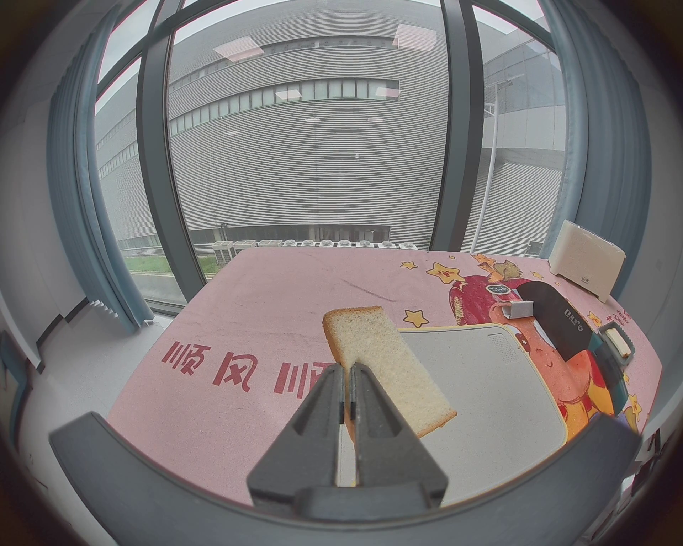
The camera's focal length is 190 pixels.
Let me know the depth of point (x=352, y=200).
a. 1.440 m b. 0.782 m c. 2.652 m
b
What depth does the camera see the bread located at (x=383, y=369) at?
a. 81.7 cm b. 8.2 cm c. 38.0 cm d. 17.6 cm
b
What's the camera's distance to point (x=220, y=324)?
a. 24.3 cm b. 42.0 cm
a
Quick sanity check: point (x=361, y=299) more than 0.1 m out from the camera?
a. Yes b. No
a
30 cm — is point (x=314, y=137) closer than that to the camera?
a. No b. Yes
a
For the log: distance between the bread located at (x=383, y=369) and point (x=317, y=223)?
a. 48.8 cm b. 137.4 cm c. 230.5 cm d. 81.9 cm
d
